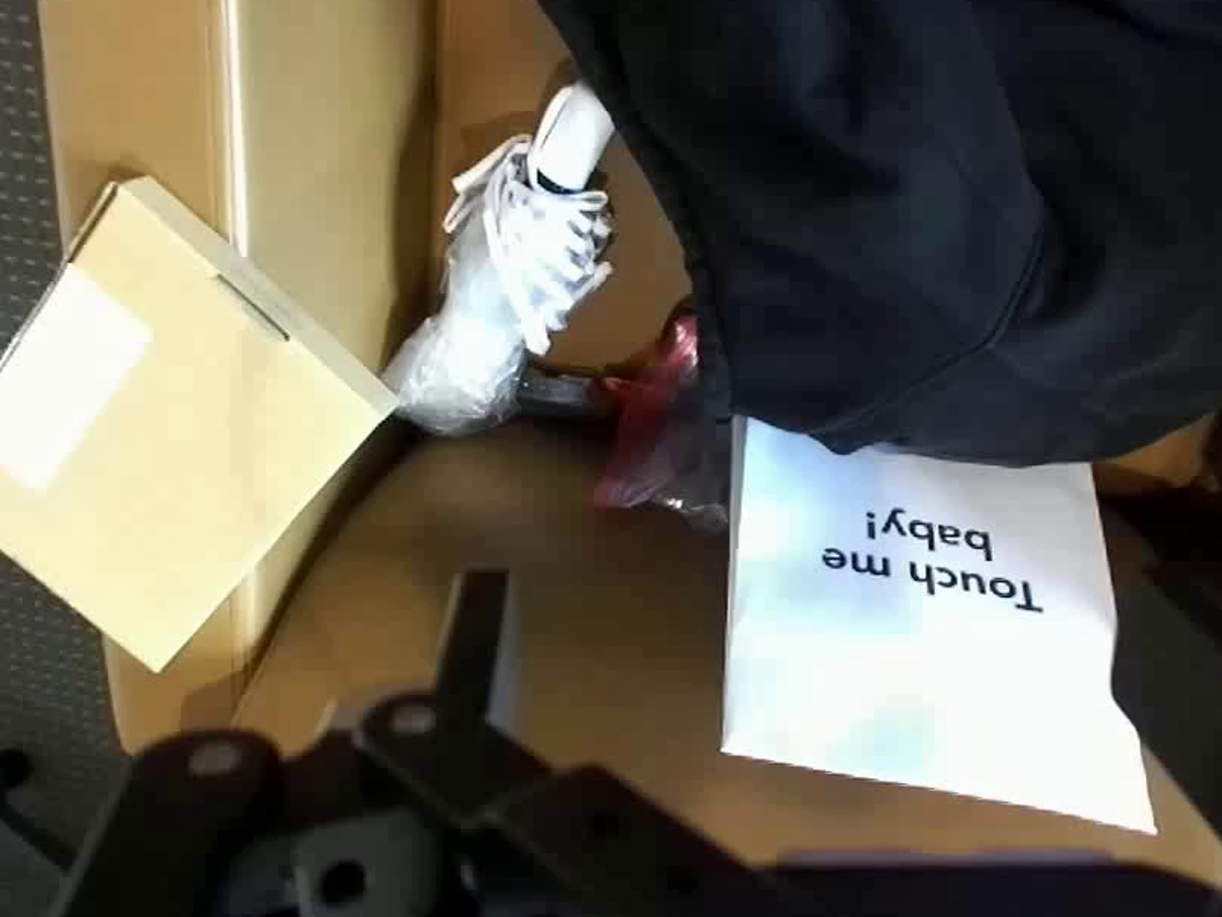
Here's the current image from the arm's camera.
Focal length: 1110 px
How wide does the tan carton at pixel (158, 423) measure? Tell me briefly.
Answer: The width across the tan carton at pixel (158, 423) works out to 16.0 cm.
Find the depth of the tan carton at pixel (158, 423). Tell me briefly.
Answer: The distance between the lens and the tan carton at pixel (158, 423) is 56.3 cm.
